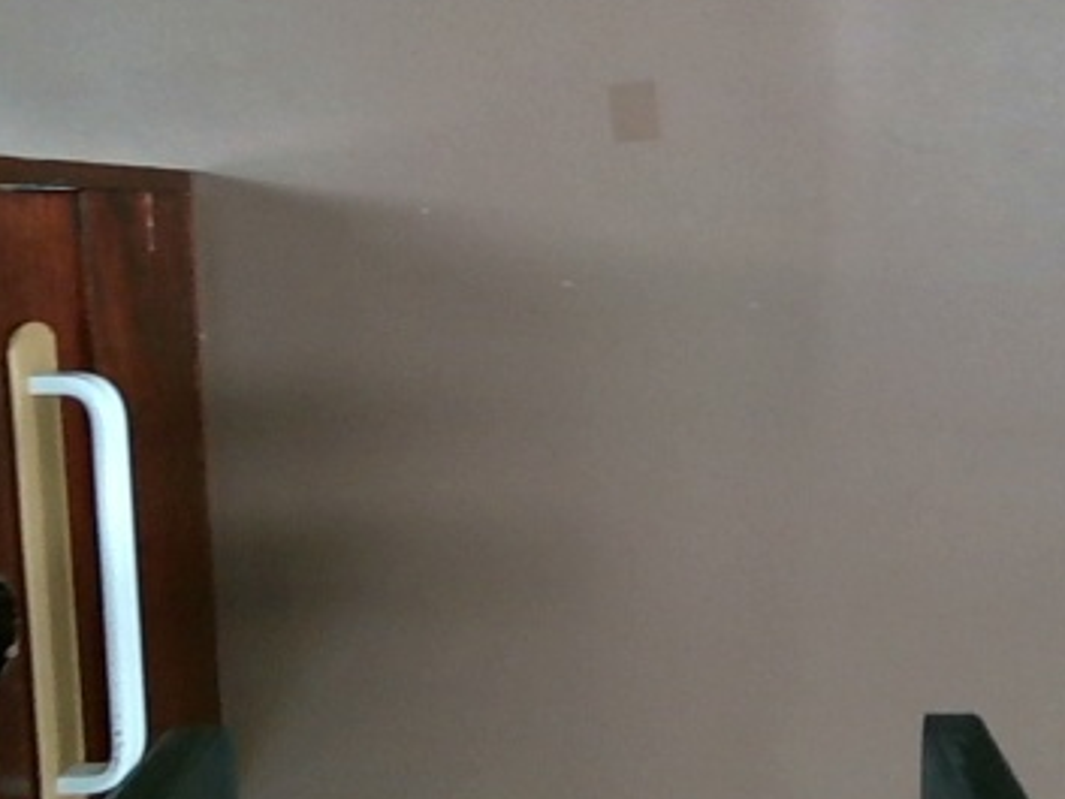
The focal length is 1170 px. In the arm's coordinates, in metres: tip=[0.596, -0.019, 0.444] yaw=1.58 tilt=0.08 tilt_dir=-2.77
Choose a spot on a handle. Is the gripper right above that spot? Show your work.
Handle: pixel (116, 568)
Going straight down, the gripper lands at: (654, 333)
Error right in the picture: about -0.208 m
Error up in the picture: about -0.072 m
Picture right, in the arm's axes = (cos(yaw), sin(yaw)) = (cos(1.58), sin(1.58)) = (-0.009, 1.000)
Picture up, in the arm's axes = (-sin(yaw), cos(yaw)) = (-1.000, -0.009)
Move = error right * picture right + error up * picture up = -0.208 * (-0.009, 1.000) + (-0.072) * (-1.000, -0.009) = (0.074, -0.207) m
Goal = tip + move = (0.596, -0.019) + (0.074, -0.207) = (0.670, -0.226) m
Distance to move = sqrt(0.074^2 + (-0.207)^2) = 0.220 m
Lined up (within 0.02 m)? 0.220 >= 0.02, so no
